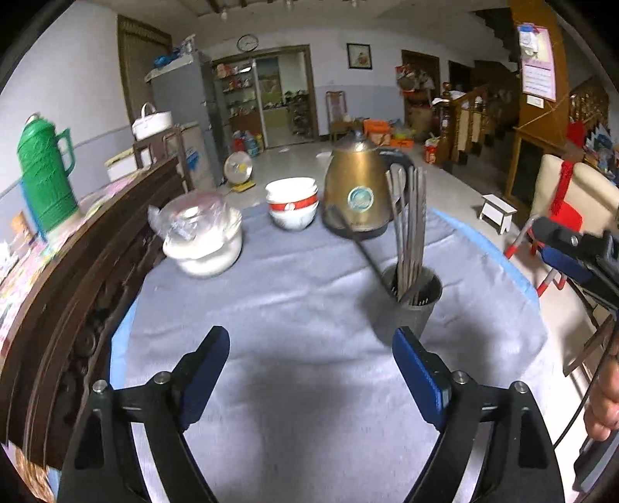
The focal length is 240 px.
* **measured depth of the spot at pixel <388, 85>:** 3.471 m
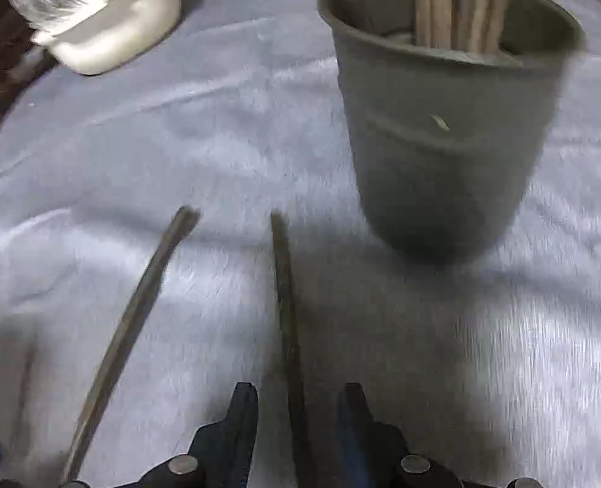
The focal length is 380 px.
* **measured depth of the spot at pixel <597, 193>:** 0.156 m
